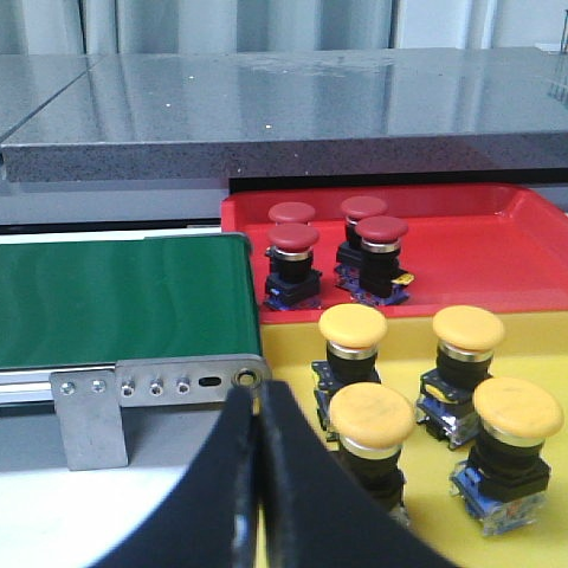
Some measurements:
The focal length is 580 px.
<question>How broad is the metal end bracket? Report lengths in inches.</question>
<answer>1.3</answer>
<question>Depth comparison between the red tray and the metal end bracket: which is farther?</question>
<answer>red tray</answer>
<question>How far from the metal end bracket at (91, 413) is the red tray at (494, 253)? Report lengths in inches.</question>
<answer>16.0</answer>
